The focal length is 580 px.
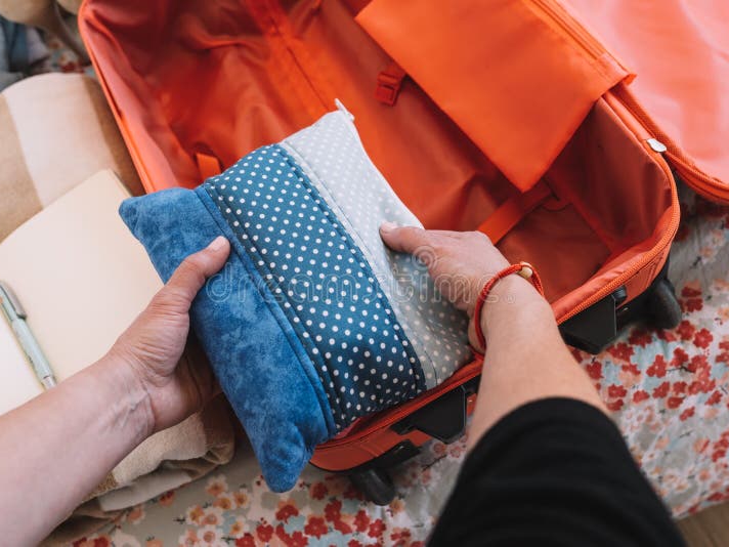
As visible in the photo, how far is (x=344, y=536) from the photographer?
0.79m

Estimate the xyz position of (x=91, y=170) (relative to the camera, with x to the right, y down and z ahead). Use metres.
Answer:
(-0.42, -0.16, 0.89)

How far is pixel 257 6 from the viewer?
1.05 meters

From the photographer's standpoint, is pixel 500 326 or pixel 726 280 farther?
pixel 726 280

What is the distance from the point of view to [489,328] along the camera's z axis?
1.84 ft

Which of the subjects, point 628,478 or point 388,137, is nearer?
point 628,478

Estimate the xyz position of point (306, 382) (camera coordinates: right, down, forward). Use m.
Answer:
(-0.06, 0.11, 0.59)

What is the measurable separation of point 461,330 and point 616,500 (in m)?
0.35

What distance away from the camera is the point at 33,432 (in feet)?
1.76

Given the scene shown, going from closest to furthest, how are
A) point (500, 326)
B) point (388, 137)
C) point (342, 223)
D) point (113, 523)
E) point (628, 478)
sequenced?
1. point (628, 478)
2. point (500, 326)
3. point (342, 223)
4. point (113, 523)
5. point (388, 137)

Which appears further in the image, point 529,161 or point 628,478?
point 529,161

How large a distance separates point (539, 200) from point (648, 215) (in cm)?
17

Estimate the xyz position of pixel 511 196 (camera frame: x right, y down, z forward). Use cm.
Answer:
(22, -12, 89)

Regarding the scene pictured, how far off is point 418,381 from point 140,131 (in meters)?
0.57

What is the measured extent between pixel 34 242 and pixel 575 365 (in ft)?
2.40

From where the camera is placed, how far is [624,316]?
79cm

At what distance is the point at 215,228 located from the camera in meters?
0.66

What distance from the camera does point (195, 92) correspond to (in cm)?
103

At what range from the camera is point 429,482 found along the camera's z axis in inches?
32.2

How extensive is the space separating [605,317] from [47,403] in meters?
0.58

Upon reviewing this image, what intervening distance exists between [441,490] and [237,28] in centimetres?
86

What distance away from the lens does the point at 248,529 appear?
31.3 inches

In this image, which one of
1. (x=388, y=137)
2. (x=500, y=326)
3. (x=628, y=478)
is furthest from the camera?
(x=388, y=137)
